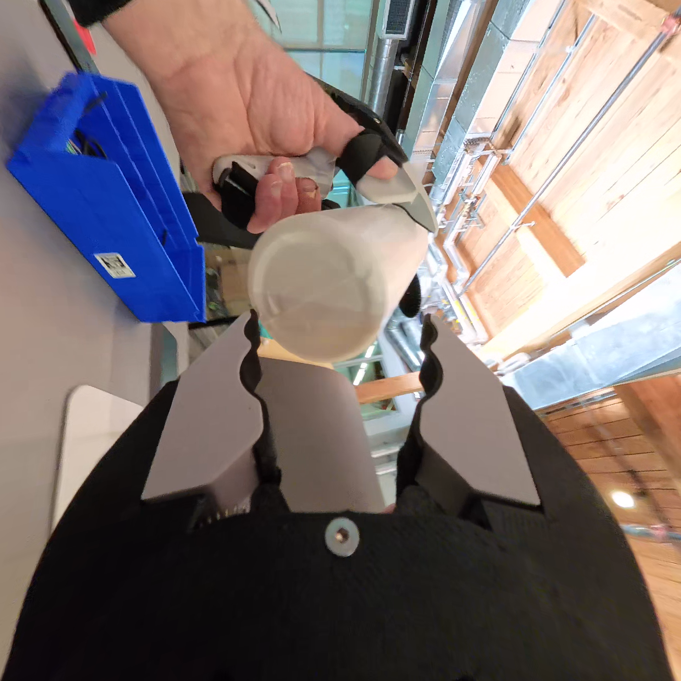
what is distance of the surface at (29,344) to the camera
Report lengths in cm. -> ~27.7 cm
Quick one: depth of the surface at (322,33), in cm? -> ~390.7 cm
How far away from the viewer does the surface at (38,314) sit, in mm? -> ~294 mm
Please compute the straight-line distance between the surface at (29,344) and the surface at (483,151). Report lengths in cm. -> ~352.8 cm
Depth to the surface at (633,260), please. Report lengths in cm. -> ~160.0 cm
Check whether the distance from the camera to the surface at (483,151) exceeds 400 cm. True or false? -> false
